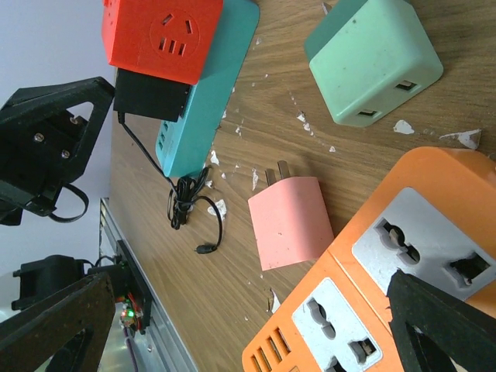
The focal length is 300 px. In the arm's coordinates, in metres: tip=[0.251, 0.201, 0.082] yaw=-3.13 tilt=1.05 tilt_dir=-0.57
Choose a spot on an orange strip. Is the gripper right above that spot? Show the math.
Orange strip: at (364, 310)
Where the gripper would land: (337, 272)
Offset right in the picture ≈ 0.012 m
Offset up in the picture ≈ -0.012 m
Picture right, in the arm's axes = (cos(yaw), sin(yaw)) = (cos(-3.13), sin(-3.13)) = (-1.000, -0.012)
Picture up, in the arm's axes = (-sin(yaw), cos(yaw)) = (0.012, -1.000)
Move = offset right × picture right + offset up × picture up = 0.012 × (-1.000, -0.012) + (-0.012) × (0.012, -1.000) = (-0.012, 0.012) m
Target = tip + move = (0.251, 0.201) + (-0.012, 0.012) = (0.239, 0.213) m
Distance to move = √((-0.012)² + 0.012²) = 0.017 m
Lined up (within 0.02 m)? 0.017 < 0.02, so yes
